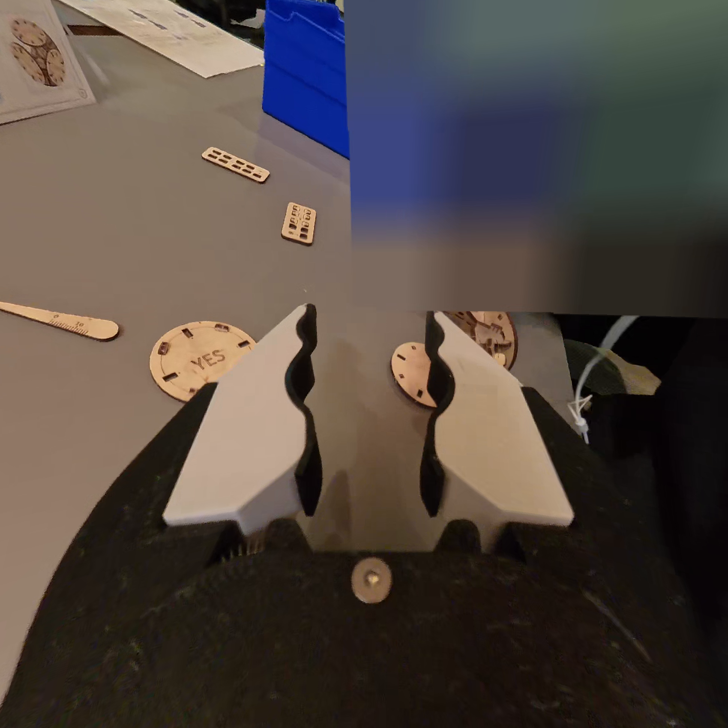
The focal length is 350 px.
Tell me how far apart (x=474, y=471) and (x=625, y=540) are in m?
0.026

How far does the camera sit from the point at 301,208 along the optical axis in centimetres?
30.3

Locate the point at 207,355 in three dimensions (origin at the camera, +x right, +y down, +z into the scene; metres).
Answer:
(-0.082, -0.005, 0.185)

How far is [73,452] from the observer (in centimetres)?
14.3

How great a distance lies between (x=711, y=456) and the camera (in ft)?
0.687

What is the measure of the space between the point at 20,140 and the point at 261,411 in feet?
0.966

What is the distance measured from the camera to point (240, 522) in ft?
0.213

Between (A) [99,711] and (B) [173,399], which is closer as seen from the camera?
(A) [99,711]

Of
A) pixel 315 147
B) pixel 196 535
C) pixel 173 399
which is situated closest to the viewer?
pixel 196 535

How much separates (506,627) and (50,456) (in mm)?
167

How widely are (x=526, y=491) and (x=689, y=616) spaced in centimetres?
2.6

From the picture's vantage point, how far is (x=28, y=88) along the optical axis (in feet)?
0.792

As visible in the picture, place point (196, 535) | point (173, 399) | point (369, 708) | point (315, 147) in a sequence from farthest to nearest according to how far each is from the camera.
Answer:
point (315, 147) → point (173, 399) → point (196, 535) → point (369, 708)

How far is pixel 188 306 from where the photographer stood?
20.2cm

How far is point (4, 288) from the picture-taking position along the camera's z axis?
170mm

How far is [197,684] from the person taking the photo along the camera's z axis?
0.044 m

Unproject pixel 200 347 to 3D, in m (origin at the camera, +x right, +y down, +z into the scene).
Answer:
(-0.086, -0.010, 0.187)

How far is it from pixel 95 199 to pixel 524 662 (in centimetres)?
30.0

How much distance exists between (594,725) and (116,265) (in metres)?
0.251

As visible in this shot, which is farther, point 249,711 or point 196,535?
point 196,535

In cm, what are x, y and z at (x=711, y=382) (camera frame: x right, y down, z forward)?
(23.8, 1.2, 22.7)

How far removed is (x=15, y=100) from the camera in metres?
0.236

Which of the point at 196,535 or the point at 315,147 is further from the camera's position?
the point at 315,147
